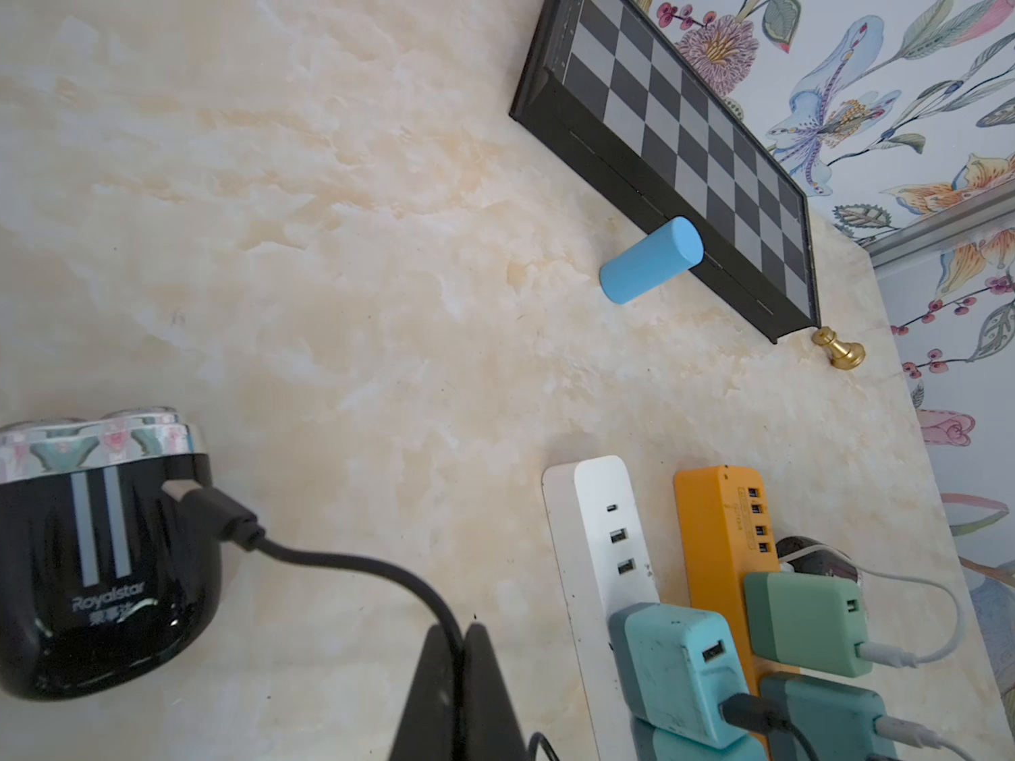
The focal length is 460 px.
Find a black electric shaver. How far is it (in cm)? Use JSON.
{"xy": [90, 562], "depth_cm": 11.8}
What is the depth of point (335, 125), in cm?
23.4
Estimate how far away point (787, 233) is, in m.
0.412
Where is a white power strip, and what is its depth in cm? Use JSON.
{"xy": [596, 503], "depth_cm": 22.2}
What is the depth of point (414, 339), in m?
0.225
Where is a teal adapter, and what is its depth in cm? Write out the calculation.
Pixel: (677, 673)
Opposite edges: (625, 692), (738, 660)
Span in the image = sqrt((738 - 625)^2 + (692 - 660)^2) = 117 px
Actual span: about 4.8 cm
Distance = focal length * actual span / span in the image = 460 * 4.8 / 117 = 18.9 cm
